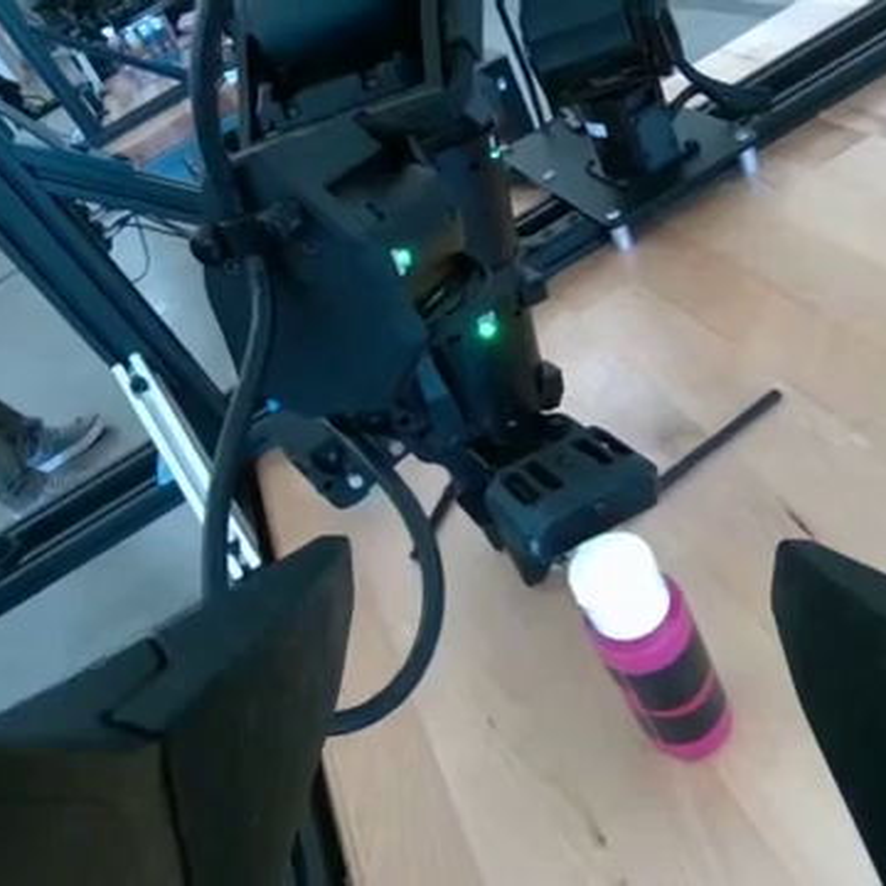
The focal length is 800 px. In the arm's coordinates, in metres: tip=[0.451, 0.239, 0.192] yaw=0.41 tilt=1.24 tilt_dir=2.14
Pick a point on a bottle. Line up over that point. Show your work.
Bottle: pixel (643, 636)
Going straight down, the gripper lands: below the image
Error right in the image ≈ -0.020 m
Error up in the image ≈ 0.074 m
Image right, in the arm's axes = (cos(yaw), sin(yaw)) = (cos(0.41), sin(0.41)) = (0.917, 0.399)
Image up, in the arm's axes = (-sin(yaw), cos(yaw)) = (-0.399, 0.917)
Move = error right * image right + error up * image up = -0.020 * (0.917, 0.399) + 0.074 * (-0.399, 0.917) = (-0.048, 0.060) m
New position = tip + move = (0.451, 0.239) + (-0.048, 0.060) = (0.403, 0.299) m
Length of the move = sqrt((-0.048)^2 + 0.060^2) = 0.077 m
Lined up already (within 0.02 m)? 0.077 >= 0.02, so no
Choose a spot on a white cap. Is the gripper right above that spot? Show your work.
White cap: pixel (616, 579)
Going straight down, the gripper lands: below the image
Error right in the image ≈ -0.021 m
Error up in the image ≈ 0.081 m
Image right, in the arm's axes = (cos(yaw), sin(yaw)) = (cos(0.41), sin(0.41)) = (0.917, 0.399)
Image up, in the arm's axes = (-sin(yaw), cos(yaw)) = (-0.399, 0.917)
Move = error right * image right + error up * image up = -0.021 * (0.917, 0.399) + 0.081 * (-0.399, 0.917) = (-0.052, 0.066) m
New position = tip + move = (0.451, 0.239) + (-0.052, 0.066) = (0.399, 0.305) m
Length of the move = sqrt((-0.052)^2 + 0.066^2) = 0.084 m
Lined up (within 0.02 m)? 0.084 >= 0.02, so no
